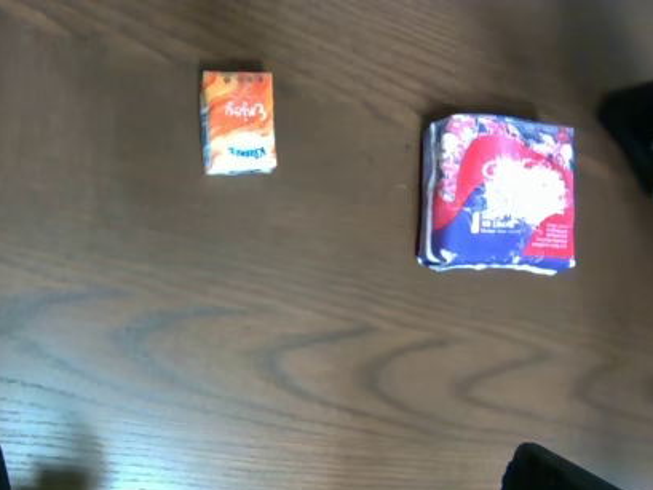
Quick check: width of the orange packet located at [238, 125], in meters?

Best guess: 0.053 m.

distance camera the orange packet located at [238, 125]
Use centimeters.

Its depth is about 38.9 cm.

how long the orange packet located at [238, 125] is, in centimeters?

around 7.6 cm

